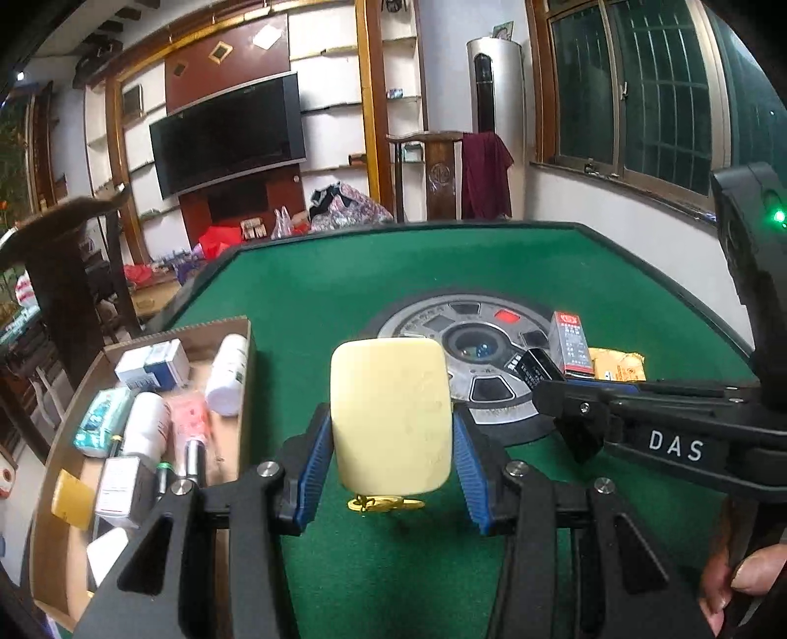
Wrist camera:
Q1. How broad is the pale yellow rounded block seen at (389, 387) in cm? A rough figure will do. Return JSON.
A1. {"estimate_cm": 4}

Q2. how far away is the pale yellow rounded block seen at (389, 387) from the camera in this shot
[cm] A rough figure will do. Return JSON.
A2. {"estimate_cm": 11}

